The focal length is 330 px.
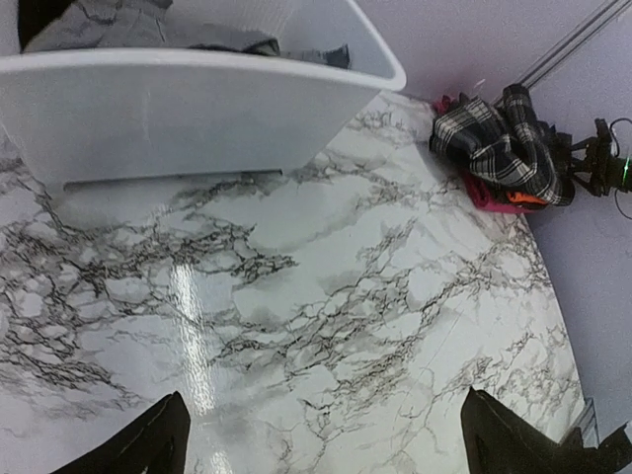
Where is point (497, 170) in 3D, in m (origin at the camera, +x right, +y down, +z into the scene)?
(0.258, -0.108, 0.438)

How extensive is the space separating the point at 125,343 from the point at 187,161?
16.4cm

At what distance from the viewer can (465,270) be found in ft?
1.483

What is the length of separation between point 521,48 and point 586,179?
0.996ft

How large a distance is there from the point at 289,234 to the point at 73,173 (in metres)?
0.220

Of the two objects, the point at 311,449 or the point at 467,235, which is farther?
the point at 467,235

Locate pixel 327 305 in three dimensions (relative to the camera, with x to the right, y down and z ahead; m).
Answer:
(0.005, 0.062, 0.328)

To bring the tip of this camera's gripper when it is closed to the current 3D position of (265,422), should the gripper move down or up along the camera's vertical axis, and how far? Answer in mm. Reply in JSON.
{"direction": "down", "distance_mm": 99}

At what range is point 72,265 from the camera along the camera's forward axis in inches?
9.07

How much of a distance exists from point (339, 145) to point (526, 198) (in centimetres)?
33.5

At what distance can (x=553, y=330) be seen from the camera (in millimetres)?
515

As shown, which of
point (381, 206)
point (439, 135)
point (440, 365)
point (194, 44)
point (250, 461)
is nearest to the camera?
point (250, 461)

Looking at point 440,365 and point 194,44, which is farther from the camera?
point 440,365

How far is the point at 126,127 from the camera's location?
0.663ft

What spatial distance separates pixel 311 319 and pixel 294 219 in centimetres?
10.7

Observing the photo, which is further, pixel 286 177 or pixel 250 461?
pixel 286 177

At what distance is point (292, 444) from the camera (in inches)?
10.00

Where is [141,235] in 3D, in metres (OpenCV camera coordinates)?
(-0.163, -0.007, 0.271)

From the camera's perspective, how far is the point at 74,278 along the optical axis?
0.746 feet

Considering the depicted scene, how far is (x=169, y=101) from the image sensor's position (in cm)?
19.3

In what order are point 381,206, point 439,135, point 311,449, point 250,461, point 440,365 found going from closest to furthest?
point 250,461
point 311,449
point 440,365
point 381,206
point 439,135

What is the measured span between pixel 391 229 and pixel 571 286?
482mm

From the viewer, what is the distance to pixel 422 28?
0.472 meters

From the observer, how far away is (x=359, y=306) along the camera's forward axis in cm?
34.5

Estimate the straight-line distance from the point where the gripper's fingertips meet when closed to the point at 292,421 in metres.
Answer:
0.201

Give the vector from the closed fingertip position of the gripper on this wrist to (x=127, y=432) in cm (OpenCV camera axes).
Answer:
(-5.1, -0.5, -2.7)

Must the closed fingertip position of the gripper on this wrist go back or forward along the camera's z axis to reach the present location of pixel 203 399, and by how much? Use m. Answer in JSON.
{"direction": "forward", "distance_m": 0.147}
